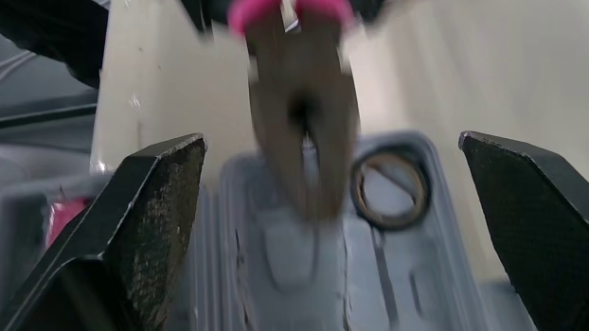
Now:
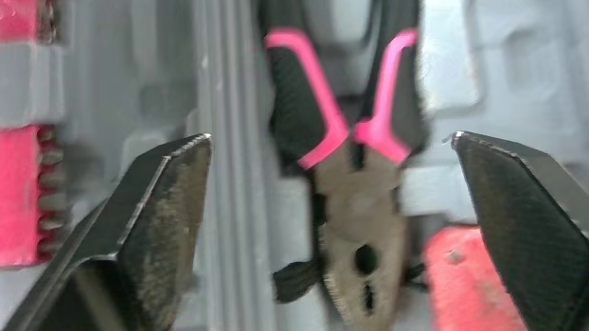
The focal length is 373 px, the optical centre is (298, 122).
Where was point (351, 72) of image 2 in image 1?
[302, 300]
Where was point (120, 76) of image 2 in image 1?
hidden
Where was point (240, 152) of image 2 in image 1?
out of view
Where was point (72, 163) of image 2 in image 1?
out of view
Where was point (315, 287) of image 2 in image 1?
out of view
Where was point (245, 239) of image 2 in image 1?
out of view
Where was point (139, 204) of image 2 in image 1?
on the gripper
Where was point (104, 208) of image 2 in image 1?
on the gripper
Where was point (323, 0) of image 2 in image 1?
[281, 245]
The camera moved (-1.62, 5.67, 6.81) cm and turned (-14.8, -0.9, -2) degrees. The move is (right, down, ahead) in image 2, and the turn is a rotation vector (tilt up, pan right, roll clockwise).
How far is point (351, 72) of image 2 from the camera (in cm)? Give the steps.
Same point in image 1: (302, 300)
Lens distortion: small
Without the rotation = (302, 300) rotated by (14.8, 0.9, 2) degrees = (303, 193)
Parallax in y = 193 - 72 = 121 px
Pixels from centre = 193 - 122 = 71 px
Depth = (focal length · move down - pixels from centre · move ahead) / parallax = (373 · 5.67 - 71 · 6.81) / 121 = (2114.91 - 483.51) / 121 = 1631.4 / 121 = 13.5 cm
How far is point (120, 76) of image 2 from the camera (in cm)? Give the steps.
Same point in image 1: hidden, so can't triangulate
Depth ≈ 13.6 cm
